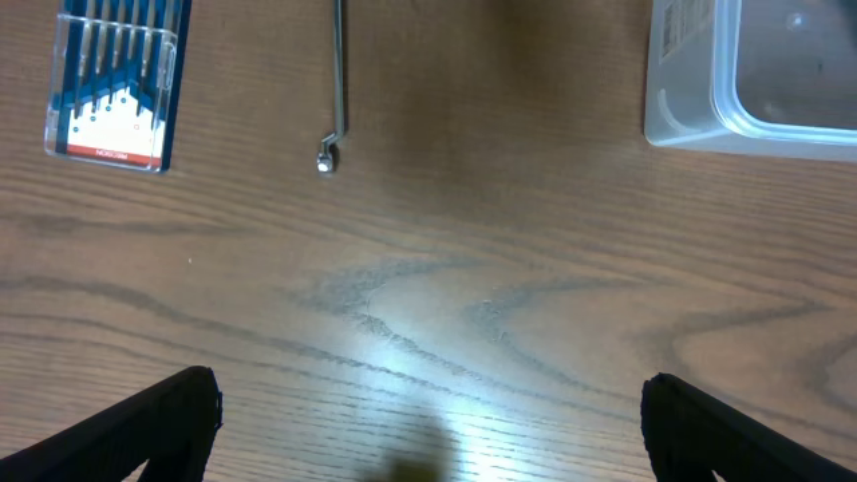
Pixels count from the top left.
Q: If the arm carries something sideways from the thin metal key at <326, 161> to the screwdriver at <85, 62>, which direction does it move across the picture, right or left?
A: Left.
Q: Someone faces the lens and wants the thin metal key at <326, 161>. Starting from the screwdriver at <85, 62>, which way should they reach, their right or left?
A: Left.
